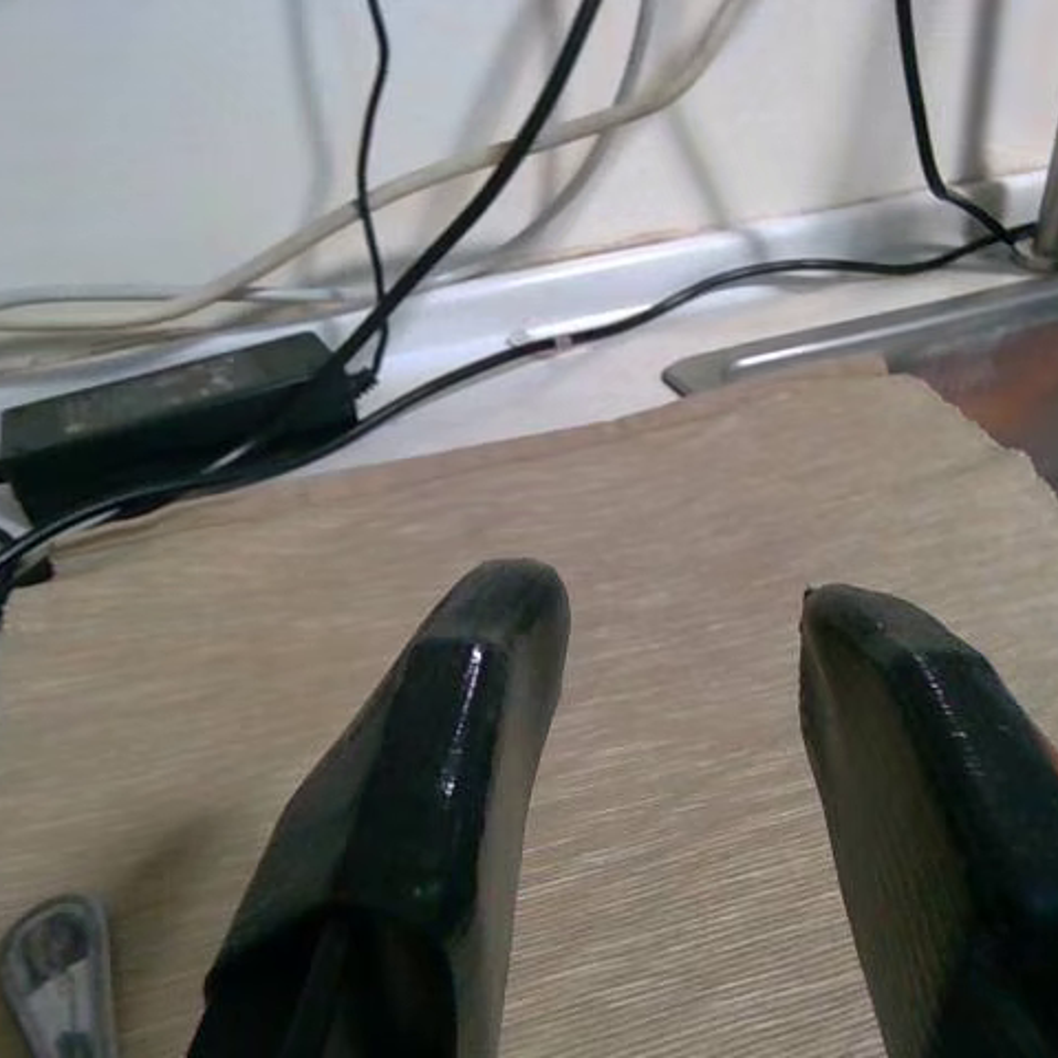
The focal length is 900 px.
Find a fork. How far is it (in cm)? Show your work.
Location: (54, 979)
Endpoints: (1, 982), (111, 974)
Size in pixels = √((111 - 1)² + (982 - 974)²) = 110 px
Physical size ≈ 2.4 cm
Depth = focal length × physical size / size in pixels = 900 × 2.4 / 110 = 19.6 cm
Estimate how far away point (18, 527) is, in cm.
33.9
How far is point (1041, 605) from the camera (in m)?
0.259
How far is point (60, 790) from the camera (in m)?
0.230
